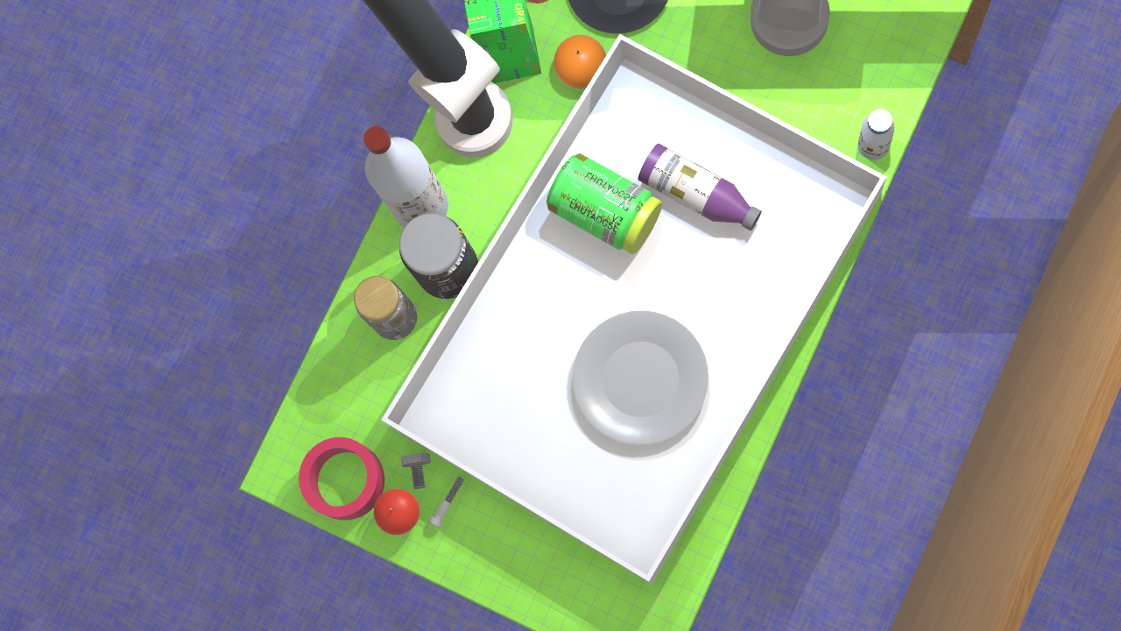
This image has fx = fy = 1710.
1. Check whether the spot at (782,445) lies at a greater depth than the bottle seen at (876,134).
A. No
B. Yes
B.
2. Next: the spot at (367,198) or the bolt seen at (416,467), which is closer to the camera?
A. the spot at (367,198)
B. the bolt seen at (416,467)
B.
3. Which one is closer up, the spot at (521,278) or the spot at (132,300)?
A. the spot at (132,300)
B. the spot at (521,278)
B.
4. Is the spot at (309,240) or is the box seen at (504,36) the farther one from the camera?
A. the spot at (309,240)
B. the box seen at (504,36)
A.
